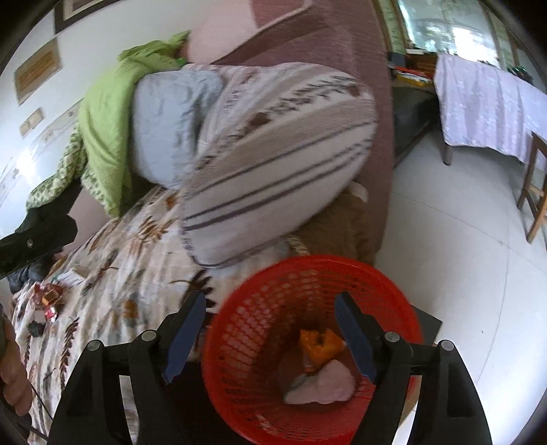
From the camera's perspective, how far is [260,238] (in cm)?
24.4

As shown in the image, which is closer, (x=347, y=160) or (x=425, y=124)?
(x=347, y=160)

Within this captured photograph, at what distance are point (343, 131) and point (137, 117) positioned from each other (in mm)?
597

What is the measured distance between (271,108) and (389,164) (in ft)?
1.30

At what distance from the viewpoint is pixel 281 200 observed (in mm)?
217

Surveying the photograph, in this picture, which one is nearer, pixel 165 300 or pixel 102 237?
pixel 165 300

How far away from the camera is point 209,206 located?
212 mm

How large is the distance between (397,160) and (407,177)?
0.18m

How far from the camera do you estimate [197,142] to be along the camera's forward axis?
505 millimetres

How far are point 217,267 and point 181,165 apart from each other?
40.4 cm

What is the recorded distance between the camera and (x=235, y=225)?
22.2 centimetres

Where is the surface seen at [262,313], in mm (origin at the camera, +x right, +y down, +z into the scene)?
(-10, 98, 253)

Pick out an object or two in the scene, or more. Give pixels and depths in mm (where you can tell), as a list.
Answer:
- striped pillow (274, 171): 200 mm
- green blanket (106, 113)
- red mesh basket (260, 329)
- pale crumpled tissue (325, 382): 240 mm
- orange wrapper (320, 344): 276 mm
- small white card (72, 277)

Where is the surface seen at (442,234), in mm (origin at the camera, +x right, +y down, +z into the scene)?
(724, -5, 660)

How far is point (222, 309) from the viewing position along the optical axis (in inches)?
8.51

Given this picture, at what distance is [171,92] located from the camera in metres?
0.41

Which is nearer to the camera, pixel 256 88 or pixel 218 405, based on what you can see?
pixel 218 405

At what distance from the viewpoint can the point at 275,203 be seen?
21.7cm
